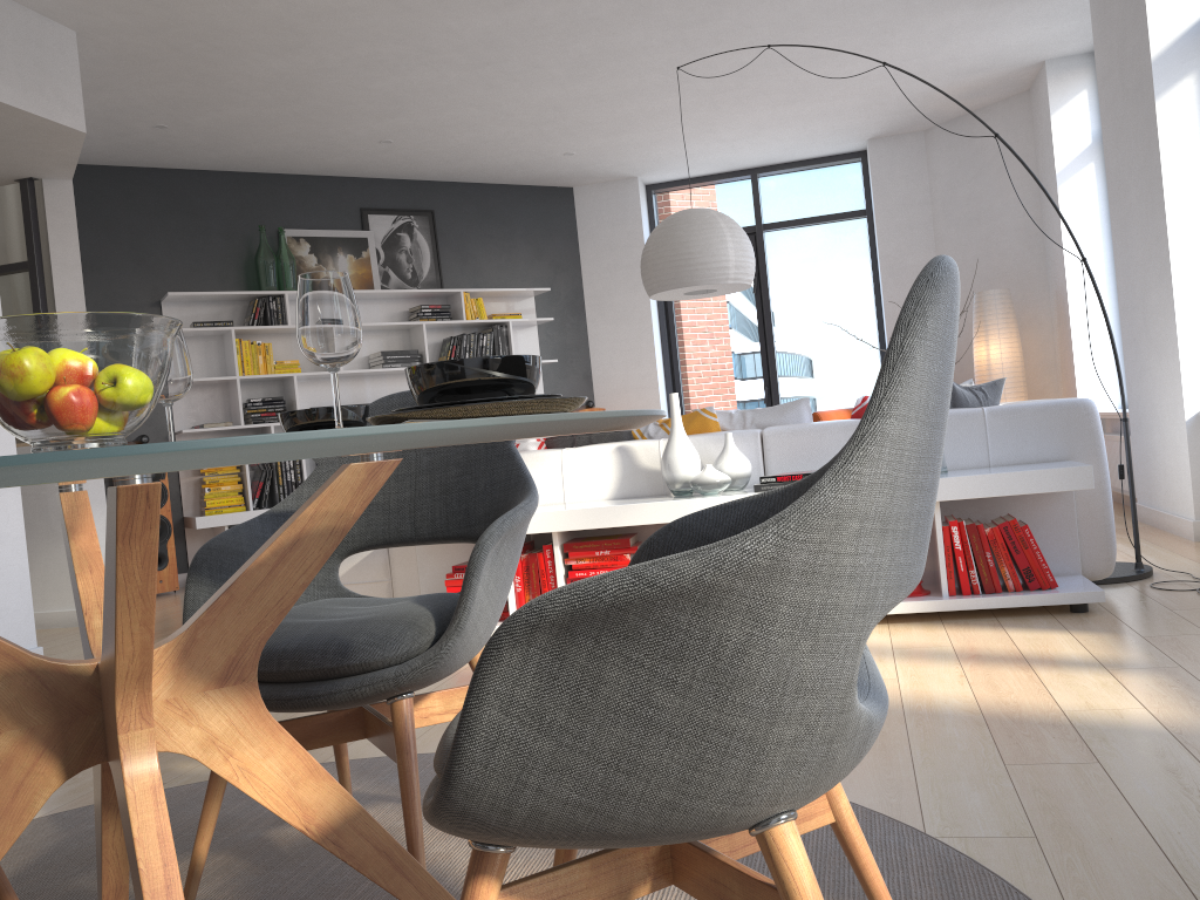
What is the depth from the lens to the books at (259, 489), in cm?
752.9
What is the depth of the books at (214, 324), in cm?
738.6
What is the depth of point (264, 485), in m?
7.490
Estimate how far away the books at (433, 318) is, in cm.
828.1
